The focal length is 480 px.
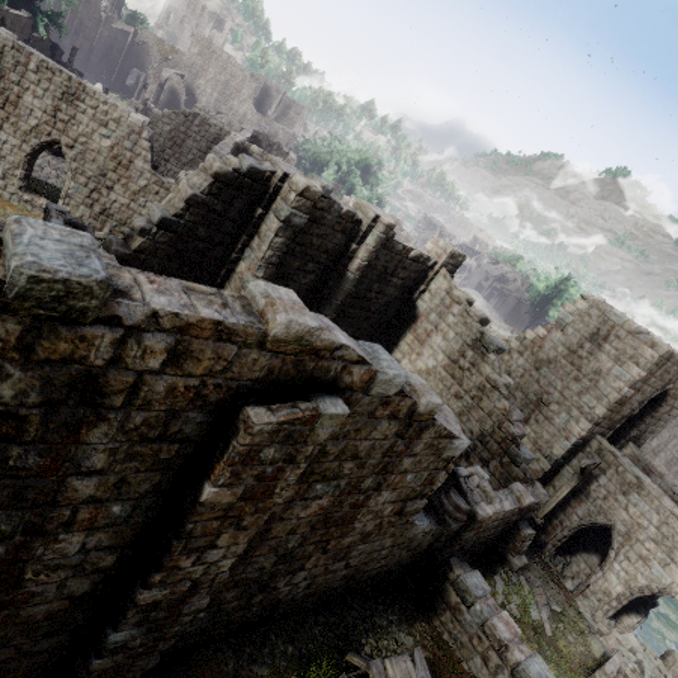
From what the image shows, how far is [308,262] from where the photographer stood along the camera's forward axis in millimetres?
17461

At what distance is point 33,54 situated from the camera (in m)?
19.2

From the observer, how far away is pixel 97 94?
1996 centimetres

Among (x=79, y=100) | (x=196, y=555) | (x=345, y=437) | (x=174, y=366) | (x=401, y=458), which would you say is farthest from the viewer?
(x=79, y=100)

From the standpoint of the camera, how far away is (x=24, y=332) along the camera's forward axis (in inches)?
143

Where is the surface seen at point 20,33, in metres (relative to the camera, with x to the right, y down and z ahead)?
(-25.68, -24.62, 37.27)

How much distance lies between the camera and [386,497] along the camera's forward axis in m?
9.77

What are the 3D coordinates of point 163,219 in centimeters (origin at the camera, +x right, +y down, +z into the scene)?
(-499, -342, 1345)

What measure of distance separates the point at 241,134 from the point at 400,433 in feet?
97.1

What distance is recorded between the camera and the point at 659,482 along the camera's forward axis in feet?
71.7

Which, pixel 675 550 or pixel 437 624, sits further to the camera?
pixel 675 550

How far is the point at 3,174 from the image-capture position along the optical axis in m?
21.2

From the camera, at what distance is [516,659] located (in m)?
12.2

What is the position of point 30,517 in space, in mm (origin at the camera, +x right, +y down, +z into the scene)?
(-3148, 1811, 4966)

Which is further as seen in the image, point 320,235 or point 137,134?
point 137,134

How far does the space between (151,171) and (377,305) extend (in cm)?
1191

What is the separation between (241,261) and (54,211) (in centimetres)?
533

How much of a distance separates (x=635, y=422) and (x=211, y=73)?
246 ft

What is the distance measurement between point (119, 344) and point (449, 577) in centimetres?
1257

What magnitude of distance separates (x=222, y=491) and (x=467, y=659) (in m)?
10.9

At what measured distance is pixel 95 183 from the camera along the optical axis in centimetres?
2156

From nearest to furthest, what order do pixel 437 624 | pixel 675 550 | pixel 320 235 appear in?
pixel 437 624 → pixel 320 235 → pixel 675 550

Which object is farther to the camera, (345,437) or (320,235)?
(320,235)
